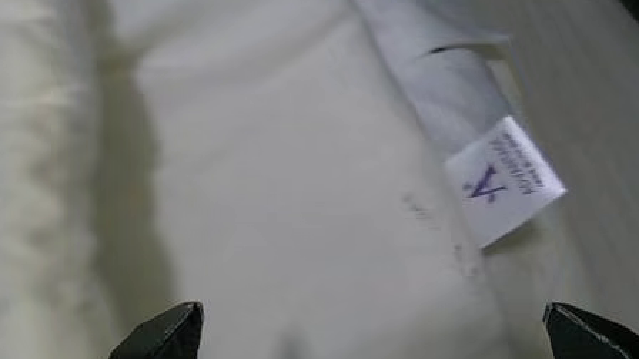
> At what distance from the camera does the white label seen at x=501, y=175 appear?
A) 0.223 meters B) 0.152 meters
A
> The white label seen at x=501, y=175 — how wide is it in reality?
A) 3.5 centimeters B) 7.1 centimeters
A
